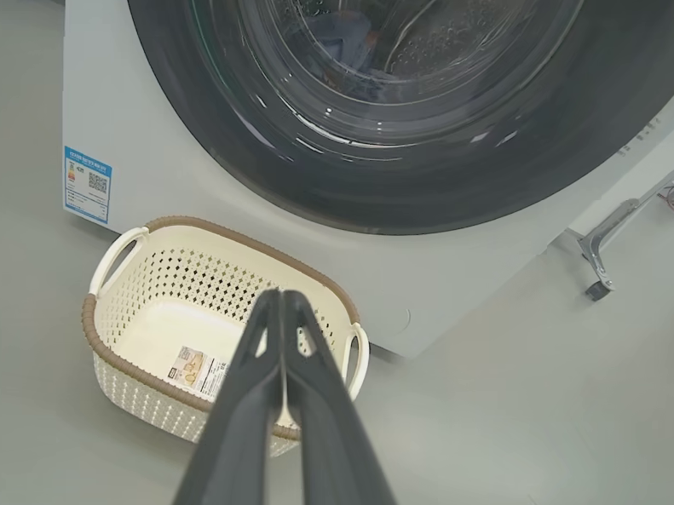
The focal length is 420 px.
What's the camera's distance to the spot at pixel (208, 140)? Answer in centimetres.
~39.0 cm

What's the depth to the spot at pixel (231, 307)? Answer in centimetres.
~52.7 cm

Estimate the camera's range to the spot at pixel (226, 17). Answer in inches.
~13.3 in

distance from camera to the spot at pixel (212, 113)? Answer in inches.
~14.8 in

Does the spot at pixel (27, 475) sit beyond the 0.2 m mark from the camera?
yes

